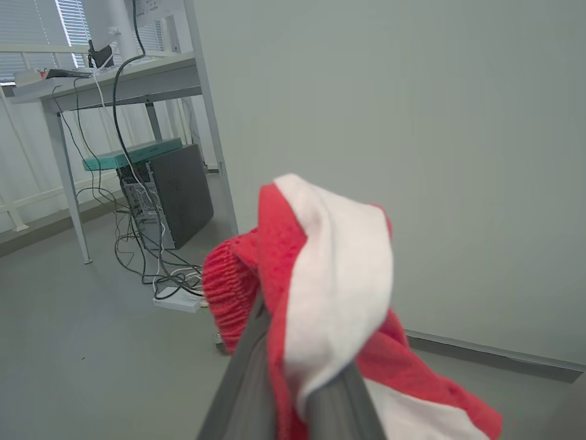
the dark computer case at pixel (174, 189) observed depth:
1574 mm.
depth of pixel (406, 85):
555 mm.
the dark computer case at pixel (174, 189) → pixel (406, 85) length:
1314 mm.
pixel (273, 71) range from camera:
647 mm.
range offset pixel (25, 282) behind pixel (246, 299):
1275 mm.
